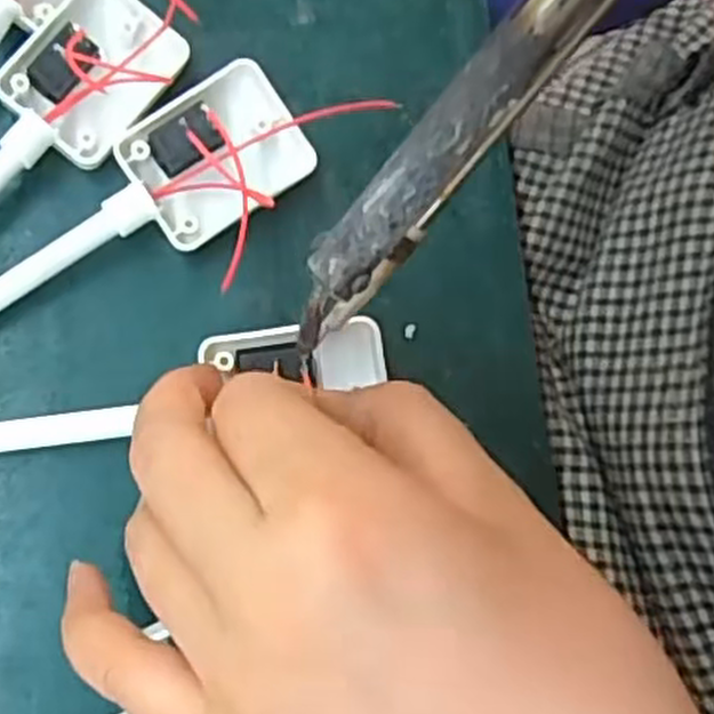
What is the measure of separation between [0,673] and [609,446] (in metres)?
0.224

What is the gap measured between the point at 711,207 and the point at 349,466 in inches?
9.22

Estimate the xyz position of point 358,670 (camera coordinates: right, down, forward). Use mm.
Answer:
(-1, 51, 156)

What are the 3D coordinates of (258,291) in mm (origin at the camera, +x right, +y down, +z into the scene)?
(-29, -19, 257)

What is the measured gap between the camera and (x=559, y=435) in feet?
1.197

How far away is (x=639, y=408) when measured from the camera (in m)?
0.342

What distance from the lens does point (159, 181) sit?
0.817 ft

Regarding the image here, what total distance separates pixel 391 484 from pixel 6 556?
124mm

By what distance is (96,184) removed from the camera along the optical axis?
0.818 feet

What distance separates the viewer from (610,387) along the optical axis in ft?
1.163

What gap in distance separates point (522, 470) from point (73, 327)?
0.423ft

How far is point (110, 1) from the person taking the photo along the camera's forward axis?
248 millimetres

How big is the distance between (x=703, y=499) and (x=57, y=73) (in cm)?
24.2

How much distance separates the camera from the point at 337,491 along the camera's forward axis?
15.7 cm

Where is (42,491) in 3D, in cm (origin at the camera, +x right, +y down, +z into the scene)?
(-8.5, 3.6, 23.6)

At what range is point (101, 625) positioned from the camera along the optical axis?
18.9cm

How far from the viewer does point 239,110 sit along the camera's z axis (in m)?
0.248
